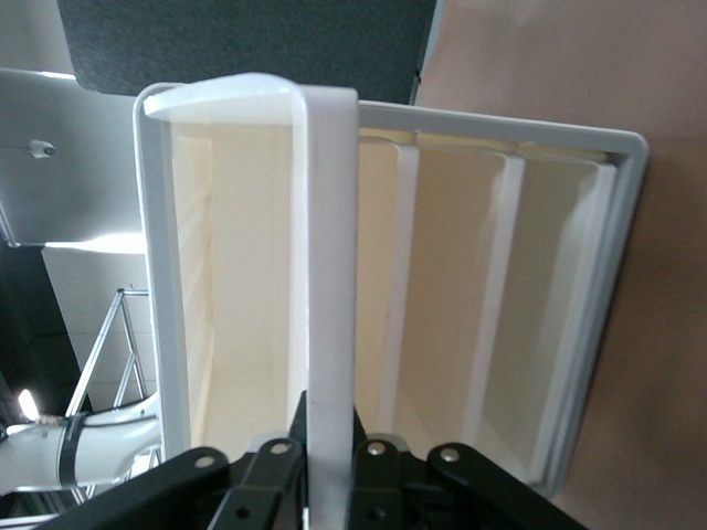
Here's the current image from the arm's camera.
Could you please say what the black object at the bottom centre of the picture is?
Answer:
The gripper's black jaws
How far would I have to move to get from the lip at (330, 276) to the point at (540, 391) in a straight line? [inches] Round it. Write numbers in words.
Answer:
Eleven inches.
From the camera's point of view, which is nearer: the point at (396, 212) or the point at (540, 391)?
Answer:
The point at (396, 212).
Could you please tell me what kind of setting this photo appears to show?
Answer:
It appears to be an indoor workspace or lab with bright lights and robot equipment.
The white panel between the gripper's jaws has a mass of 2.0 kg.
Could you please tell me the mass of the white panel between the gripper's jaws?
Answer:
The white panel has a mass of 2.0 kg.
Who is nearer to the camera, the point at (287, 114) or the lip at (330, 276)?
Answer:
The lip at (330, 276).
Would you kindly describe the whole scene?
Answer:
A black gripper reaches up from the bottom of the image, with a white edge between its jaws. Behind it is an open, pale container-like unit with several white dividers and a grey rim, seen at a tilted angle. A plain brownish surface fills the right side, while bright lights, a metal frame and part of a white robot arm appear on the left.
